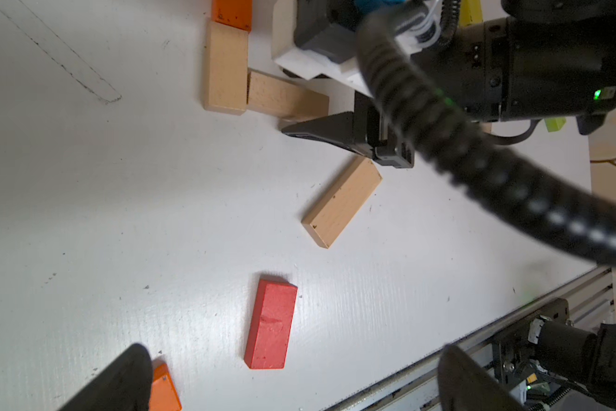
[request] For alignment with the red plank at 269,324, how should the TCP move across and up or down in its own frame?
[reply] left 0.7 inches, down 4.3 inches
